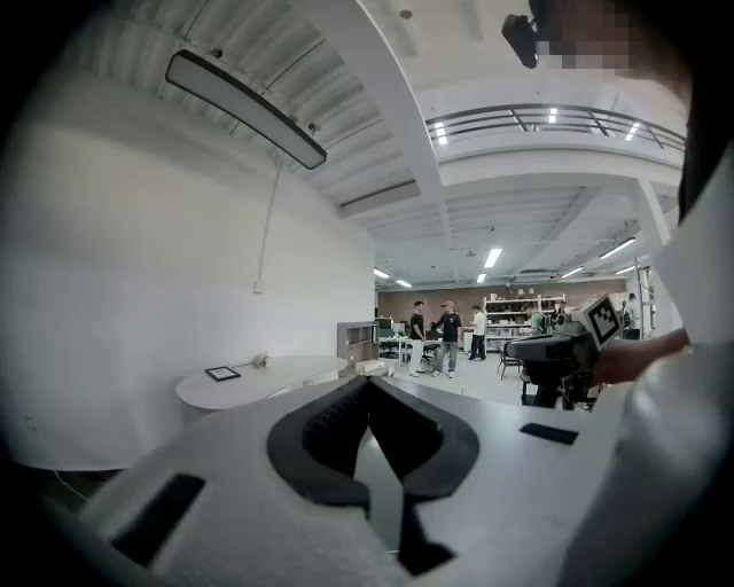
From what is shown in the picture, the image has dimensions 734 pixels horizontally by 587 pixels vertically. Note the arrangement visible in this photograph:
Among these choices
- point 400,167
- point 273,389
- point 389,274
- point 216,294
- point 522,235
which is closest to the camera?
point 273,389

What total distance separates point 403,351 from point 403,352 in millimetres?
37

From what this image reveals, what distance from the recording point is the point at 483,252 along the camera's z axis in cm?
364.5

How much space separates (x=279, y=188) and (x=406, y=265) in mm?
4016

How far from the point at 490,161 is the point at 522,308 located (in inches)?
223.93

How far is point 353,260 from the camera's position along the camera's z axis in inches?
98.85

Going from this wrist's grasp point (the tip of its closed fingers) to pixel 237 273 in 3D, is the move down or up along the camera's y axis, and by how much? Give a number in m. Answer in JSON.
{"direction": "up", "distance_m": 0.192}

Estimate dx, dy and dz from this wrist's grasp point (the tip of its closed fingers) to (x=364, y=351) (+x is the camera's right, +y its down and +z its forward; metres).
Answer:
(-0.057, 0.794, 2.285)

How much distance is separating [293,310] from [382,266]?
347.2cm

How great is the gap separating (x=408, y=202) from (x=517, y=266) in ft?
15.934

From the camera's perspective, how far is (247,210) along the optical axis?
115.0 centimetres

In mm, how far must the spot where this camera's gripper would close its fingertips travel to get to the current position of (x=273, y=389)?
929

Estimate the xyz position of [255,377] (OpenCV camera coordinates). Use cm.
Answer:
(-67.0, 51.1, 86.5)

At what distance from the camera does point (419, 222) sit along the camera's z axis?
2.676 metres

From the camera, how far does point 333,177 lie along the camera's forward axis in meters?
1.705

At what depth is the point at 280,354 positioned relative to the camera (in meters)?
1.367

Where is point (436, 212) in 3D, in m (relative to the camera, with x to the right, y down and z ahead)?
(1.025, -1.189, 2.348)

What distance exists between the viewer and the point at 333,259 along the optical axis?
6.876 ft

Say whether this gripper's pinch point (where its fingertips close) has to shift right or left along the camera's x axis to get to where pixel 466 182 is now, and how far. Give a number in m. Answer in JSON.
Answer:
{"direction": "right", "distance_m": 0.945}

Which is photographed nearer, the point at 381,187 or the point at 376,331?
the point at 381,187

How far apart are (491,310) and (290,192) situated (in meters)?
6.577

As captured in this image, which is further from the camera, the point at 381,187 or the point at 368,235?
the point at 368,235

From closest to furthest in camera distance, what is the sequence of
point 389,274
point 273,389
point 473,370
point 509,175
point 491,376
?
point 273,389 → point 509,175 → point 491,376 → point 473,370 → point 389,274

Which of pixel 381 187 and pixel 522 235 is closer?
pixel 381 187

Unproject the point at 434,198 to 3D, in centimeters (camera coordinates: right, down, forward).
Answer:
(72.3, -101.8, 168.2)

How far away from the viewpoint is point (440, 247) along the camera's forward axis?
359.3 centimetres

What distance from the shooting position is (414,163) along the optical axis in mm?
1239
